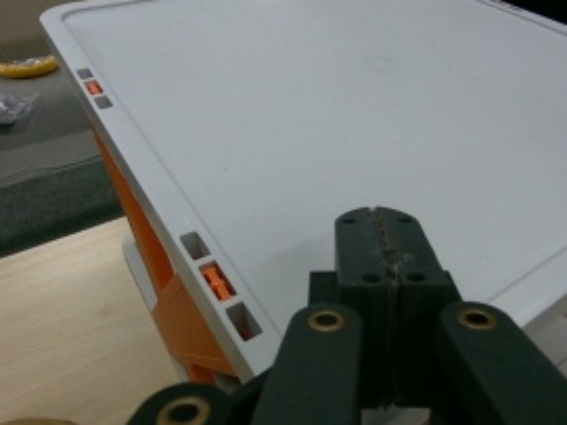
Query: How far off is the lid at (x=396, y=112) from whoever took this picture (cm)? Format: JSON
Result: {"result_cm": 17.2}
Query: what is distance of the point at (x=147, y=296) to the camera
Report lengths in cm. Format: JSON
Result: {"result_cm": 31.0}
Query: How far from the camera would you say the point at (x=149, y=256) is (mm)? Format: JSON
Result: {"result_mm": 189}
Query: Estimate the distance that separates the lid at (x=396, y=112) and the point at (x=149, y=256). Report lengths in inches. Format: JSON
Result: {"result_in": 4.5}
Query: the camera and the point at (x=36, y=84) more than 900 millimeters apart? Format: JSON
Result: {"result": true}
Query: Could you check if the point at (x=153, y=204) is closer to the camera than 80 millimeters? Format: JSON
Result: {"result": false}
